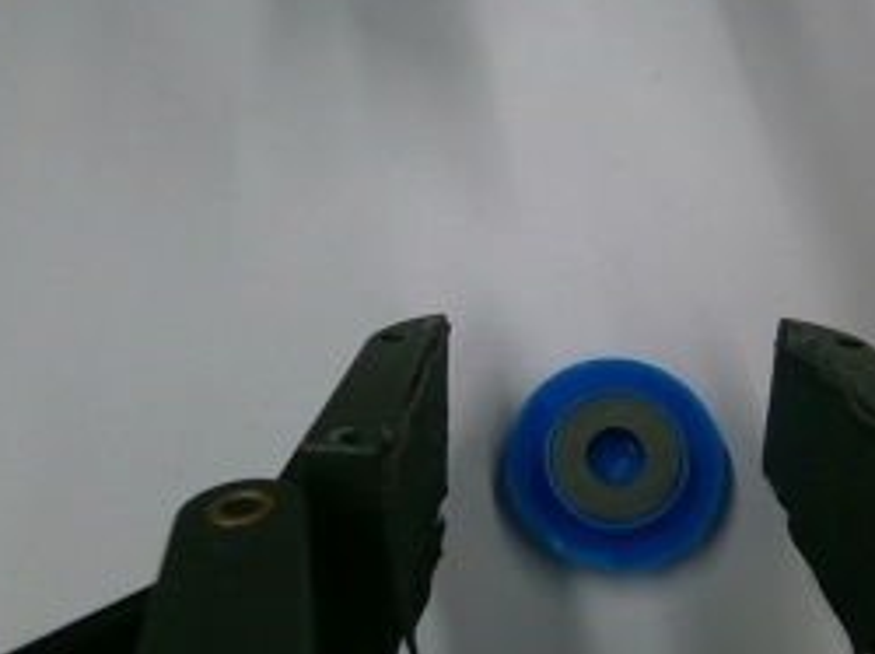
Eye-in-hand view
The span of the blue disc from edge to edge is 3.0 centimeters.
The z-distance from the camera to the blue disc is 10.3 centimeters.
